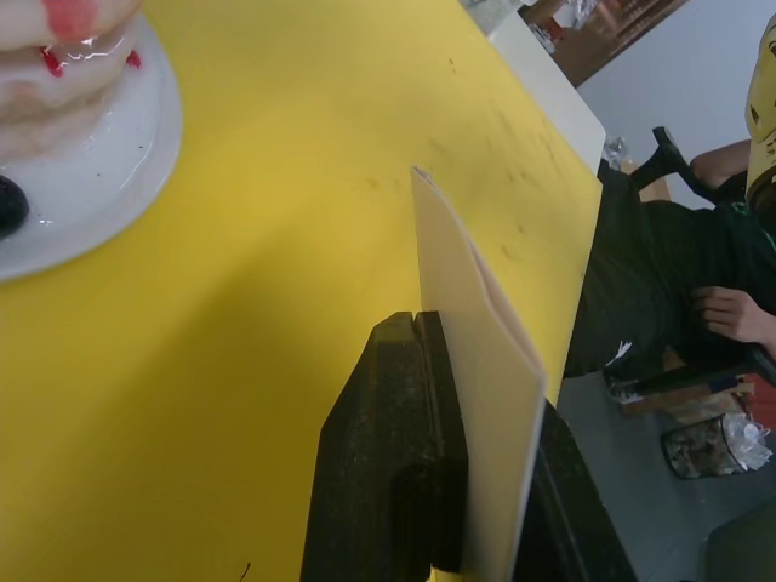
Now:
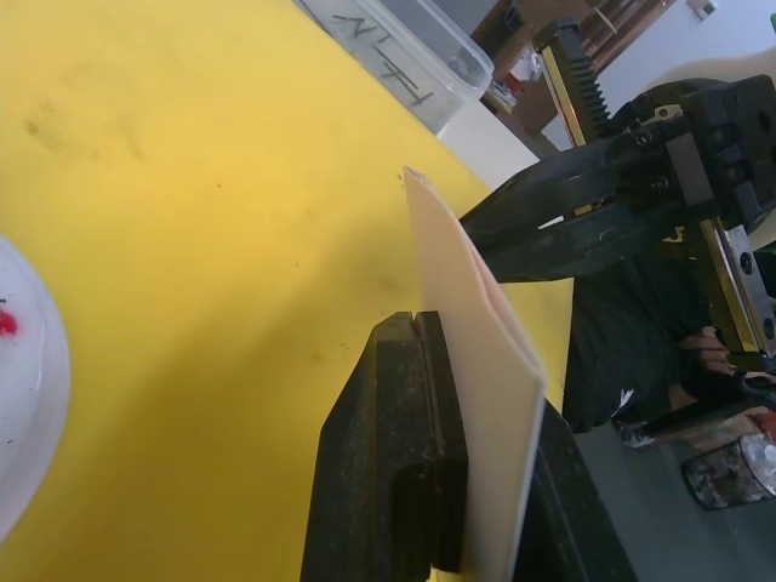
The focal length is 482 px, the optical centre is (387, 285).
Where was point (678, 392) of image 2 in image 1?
[672, 356]
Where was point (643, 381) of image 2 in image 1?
[642, 336]
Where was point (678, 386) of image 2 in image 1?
[673, 351]
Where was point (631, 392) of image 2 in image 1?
[629, 344]
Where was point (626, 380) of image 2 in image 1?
[626, 333]
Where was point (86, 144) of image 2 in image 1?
out of view
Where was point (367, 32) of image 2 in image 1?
out of view
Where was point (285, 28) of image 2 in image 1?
out of view
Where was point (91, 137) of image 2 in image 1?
out of view
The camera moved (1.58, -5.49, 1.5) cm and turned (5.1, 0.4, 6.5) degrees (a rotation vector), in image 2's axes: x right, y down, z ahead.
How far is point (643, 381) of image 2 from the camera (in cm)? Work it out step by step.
Match in image 1: (642, 336)
Lens distortion: small
With the camera's turn undone = (642, 336) rotated by (-5.1, -0.4, -6.5) degrees = (647, 350)
Parallax in y = 350 - 381 = -31 px
Pixels from centre = 350 - 285 = 65 px
Depth = (focal length * move down - pixels from centre * move ahead) / parallax = (482 * (-5.49) - 65 * 1.5) / (-31) = (-2646.18 - 97.5) / (-31) = -2743.68 / (-31) = 88.5 cm
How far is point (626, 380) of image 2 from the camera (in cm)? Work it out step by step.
Match in image 1: (626, 333)
Lens distortion: small
With the camera's turn undone = (626, 333) rotated by (-5.1, -0.4, -6.5) degrees = (631, 349)
Parallax in y = 349 - 380 = -31 px
Pixels from centre = 349 - 285 = 64 px
Depth = (focal length * move down - pixels from centre * move ahead) / parallax = (482 * (-5.49) - 64 * 1.5) / (-31) = (-2646.18 - 96) / (-31) = -2742.18 / (-31) = 88.5 cm
